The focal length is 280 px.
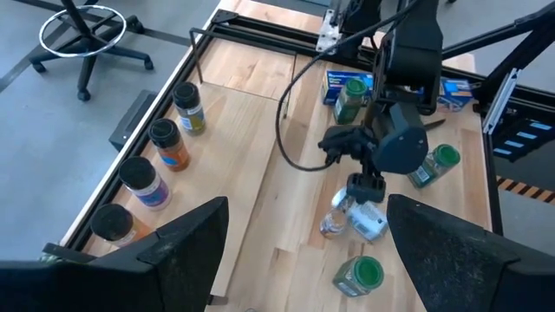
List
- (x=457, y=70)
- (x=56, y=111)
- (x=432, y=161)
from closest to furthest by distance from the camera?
(x=432, y=161), (x=457, y=70), (x=56, y=111)

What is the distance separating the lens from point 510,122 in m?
0.75

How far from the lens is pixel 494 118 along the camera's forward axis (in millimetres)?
665

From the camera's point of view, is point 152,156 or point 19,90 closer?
point 152,156

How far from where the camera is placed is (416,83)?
355mm

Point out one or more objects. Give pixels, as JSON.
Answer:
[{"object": "clear jar", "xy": [334, 219]}]

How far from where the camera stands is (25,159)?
1375 millimetres

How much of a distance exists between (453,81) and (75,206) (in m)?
1.54

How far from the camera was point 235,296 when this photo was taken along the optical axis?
1.513 ft

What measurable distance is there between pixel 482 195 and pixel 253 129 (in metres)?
0.50

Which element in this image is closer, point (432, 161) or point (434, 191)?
point (432, 161)

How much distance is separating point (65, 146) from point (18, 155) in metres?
0.21

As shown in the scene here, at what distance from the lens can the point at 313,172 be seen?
584 millimetres

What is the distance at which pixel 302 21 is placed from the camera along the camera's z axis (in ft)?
2.69

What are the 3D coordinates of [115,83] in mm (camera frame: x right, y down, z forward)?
(-968, -442, 1650)

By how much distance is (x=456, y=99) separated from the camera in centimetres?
65.4

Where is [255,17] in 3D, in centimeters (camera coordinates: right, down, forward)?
(-7.0, -40.9, 81.3)

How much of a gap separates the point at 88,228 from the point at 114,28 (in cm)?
168.7
